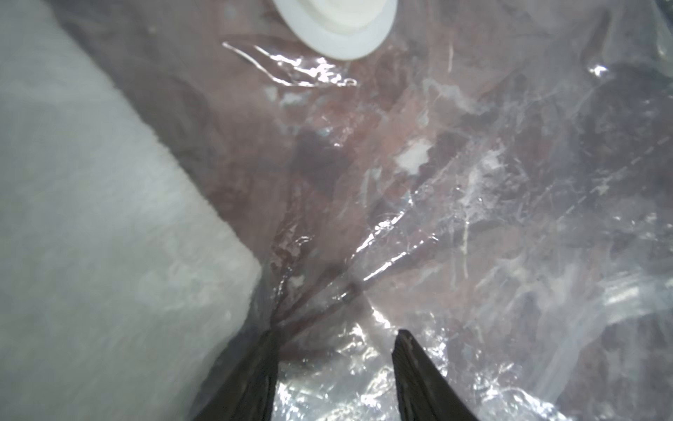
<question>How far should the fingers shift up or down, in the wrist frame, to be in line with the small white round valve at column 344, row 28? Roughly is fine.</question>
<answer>Up 11 centimetres</answer>
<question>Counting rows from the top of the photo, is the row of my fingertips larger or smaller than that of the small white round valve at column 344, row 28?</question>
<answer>Larger</answer>
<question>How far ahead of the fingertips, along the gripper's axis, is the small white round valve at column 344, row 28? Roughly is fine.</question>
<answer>5 centimetres</answer>
